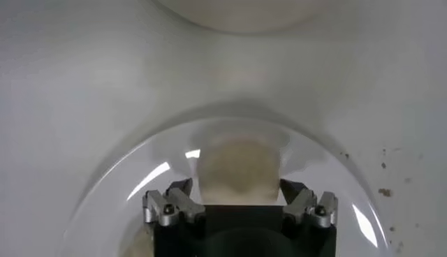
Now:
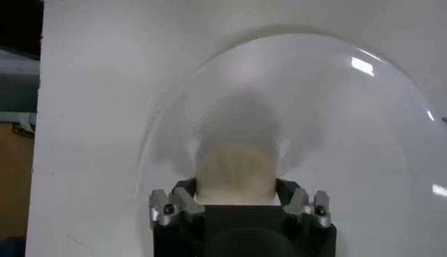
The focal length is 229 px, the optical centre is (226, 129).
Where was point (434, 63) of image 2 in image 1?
[361, 135]
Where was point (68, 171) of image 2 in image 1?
out of view
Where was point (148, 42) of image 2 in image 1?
[81, 120]
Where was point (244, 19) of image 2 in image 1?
[176, 97]
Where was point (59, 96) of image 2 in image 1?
out of view
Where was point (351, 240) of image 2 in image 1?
out of view
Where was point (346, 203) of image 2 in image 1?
out of view
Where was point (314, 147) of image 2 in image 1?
hidden
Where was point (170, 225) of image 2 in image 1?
on the gripper
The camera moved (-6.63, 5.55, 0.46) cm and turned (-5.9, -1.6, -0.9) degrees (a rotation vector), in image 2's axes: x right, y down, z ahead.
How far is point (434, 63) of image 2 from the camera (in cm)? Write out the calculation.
In image 1: (361, 135)
Lens distortion: small
Corrected for the turn = (361, 135) rotated by (5.9, 1.6, 0.9) degrees = (370, 113)
Shift in x = 370 - 434 = -64 px
Pixels from centre = 370 - 226 = 144 px
Depth = (focal length * move right - pixels from centre * move ahead) / shift = (229 * (-6.63) - 144 * 0.46) / (-64) = (-1518.27 - 66.24) / (-64) = -1584.51 / (-64) = 24.8 cm
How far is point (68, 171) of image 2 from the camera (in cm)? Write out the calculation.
In image 1: out of view, so can't triangulate
Depth by eye ~ 23.5 cm
